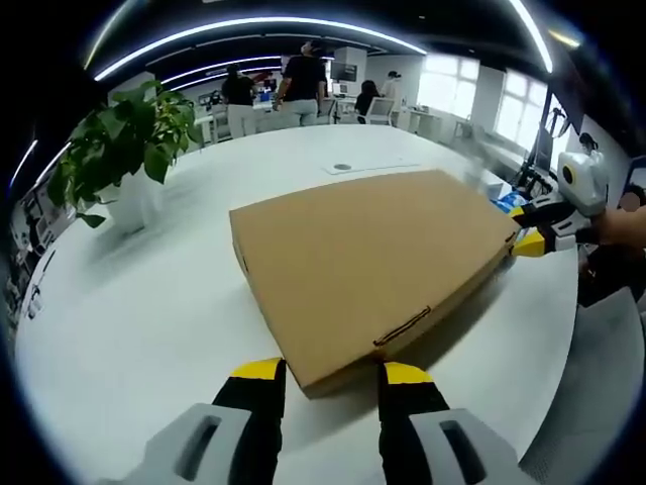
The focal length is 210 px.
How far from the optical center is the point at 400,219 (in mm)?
161

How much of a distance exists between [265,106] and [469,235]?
10.072 ft

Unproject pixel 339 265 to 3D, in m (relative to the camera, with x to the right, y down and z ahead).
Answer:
(0.004, 0.001, 0.126)

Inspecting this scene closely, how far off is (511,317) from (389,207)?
225 mm

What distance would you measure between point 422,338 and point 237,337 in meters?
0.182

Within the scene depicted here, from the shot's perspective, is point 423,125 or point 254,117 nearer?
point 254,117

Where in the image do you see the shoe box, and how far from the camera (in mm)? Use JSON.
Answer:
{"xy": [368, 253], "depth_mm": 134}

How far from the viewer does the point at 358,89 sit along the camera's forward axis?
2.868m

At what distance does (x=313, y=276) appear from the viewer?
120mm

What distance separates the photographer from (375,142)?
679mm

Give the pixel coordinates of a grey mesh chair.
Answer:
(596, 405)

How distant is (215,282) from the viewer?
0.227m

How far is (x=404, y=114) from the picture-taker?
9.713 feet

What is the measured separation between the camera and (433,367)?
0.168 meters

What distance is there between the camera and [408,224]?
157mm

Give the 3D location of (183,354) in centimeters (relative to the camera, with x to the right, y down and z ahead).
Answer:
(-15.2, 9.2, 16.1)

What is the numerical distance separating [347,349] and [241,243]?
101 mm

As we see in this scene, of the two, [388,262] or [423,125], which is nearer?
[388,262]

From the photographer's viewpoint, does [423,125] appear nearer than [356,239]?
No
